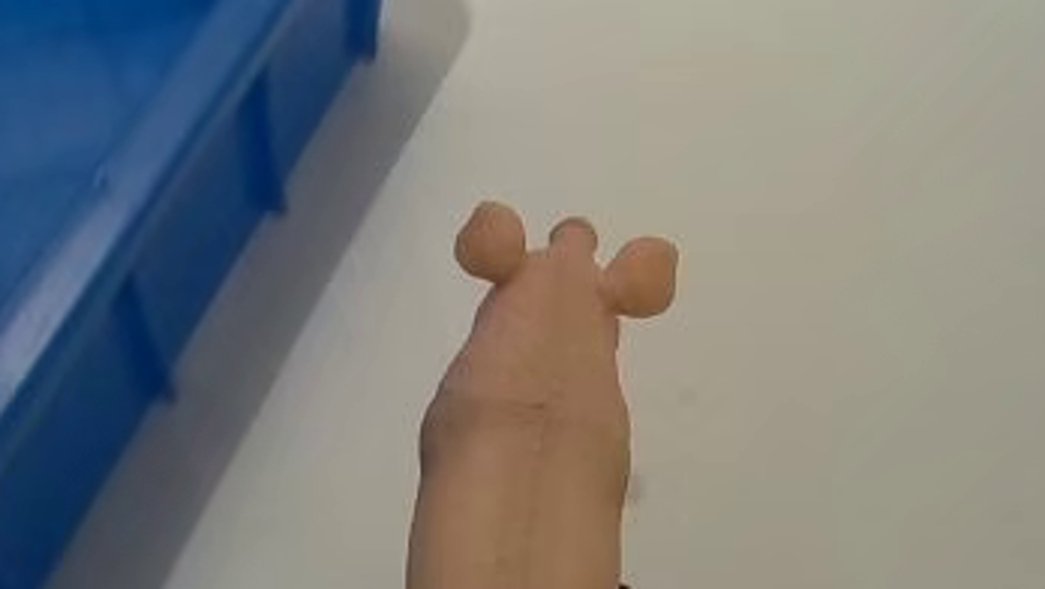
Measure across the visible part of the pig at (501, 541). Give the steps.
Actual size ≈ 2.7 cm
Opposite edges: (413, 528), (621, 559)
Apparent size = √((621 − 413)² + (559 − 528)²) = 210 px
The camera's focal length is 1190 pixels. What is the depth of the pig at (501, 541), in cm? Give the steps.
Depth = focal length × actual size ÷ apparent size = 1190 × 2.7 ÷ 210 = 15.3 cm
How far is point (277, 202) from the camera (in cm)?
24.4
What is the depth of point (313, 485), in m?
0.223
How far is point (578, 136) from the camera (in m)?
0.269
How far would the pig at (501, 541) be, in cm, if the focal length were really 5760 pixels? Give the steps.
Depth = focal length × actual size ÷ apparent size = 5760 × 2.7 ÷ 210 = 74.1 cm
